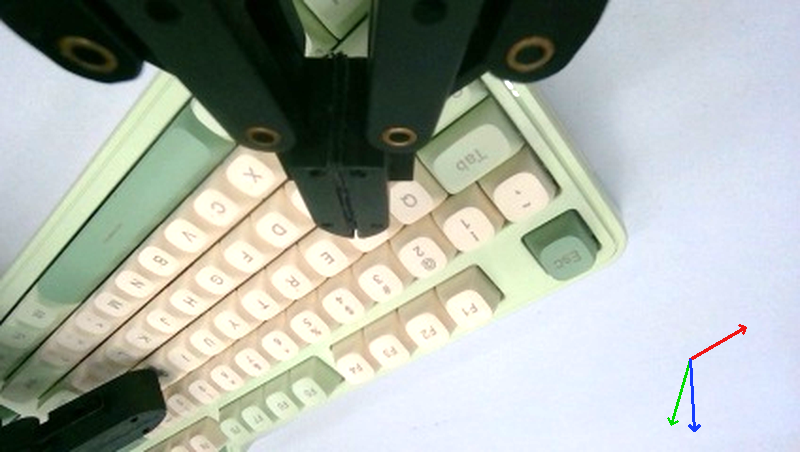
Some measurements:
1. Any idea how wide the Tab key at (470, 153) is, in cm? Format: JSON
{"result_cm": 1.7}
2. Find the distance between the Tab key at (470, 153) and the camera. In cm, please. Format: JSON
{"result_cm": 11.9}
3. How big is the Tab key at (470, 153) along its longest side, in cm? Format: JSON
{"result_cm": 2.6}
